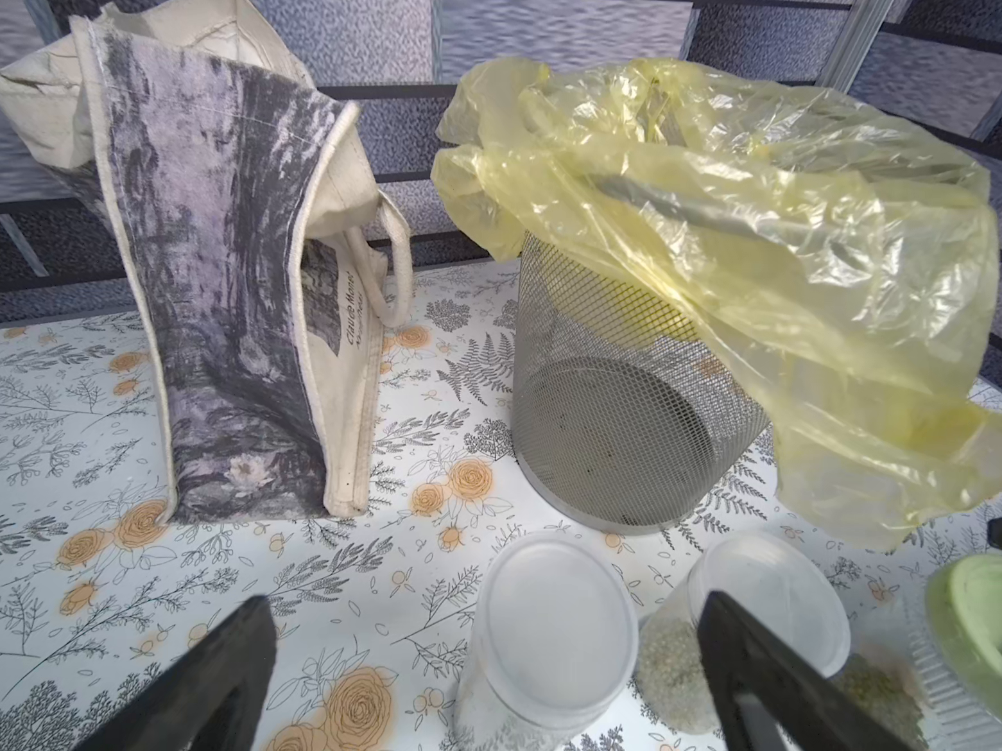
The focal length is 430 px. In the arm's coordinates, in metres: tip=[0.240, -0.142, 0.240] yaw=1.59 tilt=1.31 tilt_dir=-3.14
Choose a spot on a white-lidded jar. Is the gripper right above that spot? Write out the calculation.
White-lidded jar: at (554, 632)
Where the gripper would land: below the picture
Offset right in the picture ≈ 0.026 m
Offset up in the picture ≈ 0.013 m
Picture right, in the arm's axes = (cos(yaw), sin(yaw)) = (cos(1.59), sin(1.59)) = (-0.019, 1.000)
Picture up, in the arm's axes = (-sin(yaw), cos(yaw)) = (-1.000, -0.019)
Move = offset right * picture right + offset up * picture up = 0.026 * (-0.019, 1.000) + 0.013 * (-1.000, -0.019) = (-0.013, 0.026) m
Target = tip + move = (0.240, -0.142) + (-0.013, 0.026) = (0.227, -0.116) m
Distance to move = sqrt((-0.013)^2 + 0.026^2) = 0.029 m
Lined up (within 0.02 m)? 0.029 >= 0.02, so no
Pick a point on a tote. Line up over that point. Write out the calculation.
Tote: at (169, 108)
Where the gripper would land: below the picture
Offset right in the picture ≈ -0.177 m
Offset up in the picture ≈ 0.232 m
Picture right, in the arm's axes = (cos(yaw), sin(yaw)) = (cos(1.59), sin(1.59)) = (-0.019, 1.000)
Picture up, in the arm's axes = (-sin(yaw), cos(yaw)) = (-1.000, -0.019)
Move = offset right * picture right + offset up * picture up = -0.177 * (-0.019, 1.000) + 0.232 * (-1.000, -0.019) = (-0.229, -0.181) m
Target = tip + move = (0.240, -0.142) + (-0.229, -0.181) = (0.011, -0.323) m
Distance to move = sqrt((-0.229)^2 + (-0.181)^2) = 0.292 m
Lined up before the move (within 0.02 m)? 0.292 >= 0.02, so no
